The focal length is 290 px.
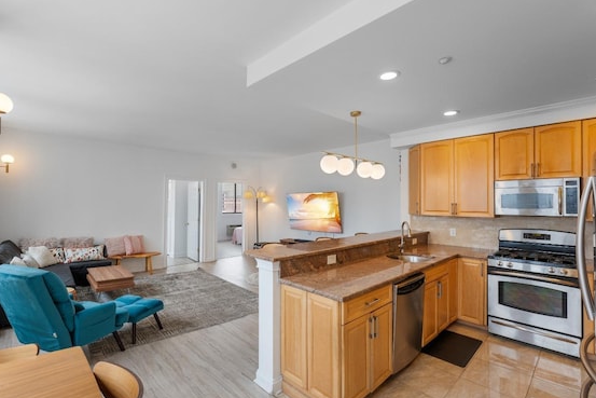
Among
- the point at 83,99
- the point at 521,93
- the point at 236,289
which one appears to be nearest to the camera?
the point at 521,93

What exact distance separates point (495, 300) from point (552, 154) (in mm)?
1669

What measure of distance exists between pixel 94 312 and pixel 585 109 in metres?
5.06

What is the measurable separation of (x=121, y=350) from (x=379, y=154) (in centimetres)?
503

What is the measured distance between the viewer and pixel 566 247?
10.3 ft

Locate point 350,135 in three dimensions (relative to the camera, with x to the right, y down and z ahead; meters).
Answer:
(0.96, -1.16, 5.26)

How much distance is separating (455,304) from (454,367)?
37.0 inches

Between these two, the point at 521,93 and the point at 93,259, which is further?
the point at 93,259

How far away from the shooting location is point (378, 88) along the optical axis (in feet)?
8.62

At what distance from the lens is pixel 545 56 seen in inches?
80.6

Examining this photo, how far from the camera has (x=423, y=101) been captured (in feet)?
9.71

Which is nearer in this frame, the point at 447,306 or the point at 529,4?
the point at 529,4

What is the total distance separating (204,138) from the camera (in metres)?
5.39

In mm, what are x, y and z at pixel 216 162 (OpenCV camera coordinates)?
(-2109, -942, 7354)

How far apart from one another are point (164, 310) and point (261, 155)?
4.60 meters

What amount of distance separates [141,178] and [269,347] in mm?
5297

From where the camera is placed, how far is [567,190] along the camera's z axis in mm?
2991

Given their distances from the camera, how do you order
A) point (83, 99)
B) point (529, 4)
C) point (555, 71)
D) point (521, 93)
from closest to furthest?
point (529, 4) → point (555, 71) → point (521, 93) → point (83, 99)

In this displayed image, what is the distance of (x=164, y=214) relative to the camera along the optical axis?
6438mm

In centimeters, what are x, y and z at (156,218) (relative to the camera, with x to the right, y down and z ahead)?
(-315, 43, 636)

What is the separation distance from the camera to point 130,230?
19.8 ft

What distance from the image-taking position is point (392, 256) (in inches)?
135

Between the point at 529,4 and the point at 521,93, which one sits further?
the point at 521,93
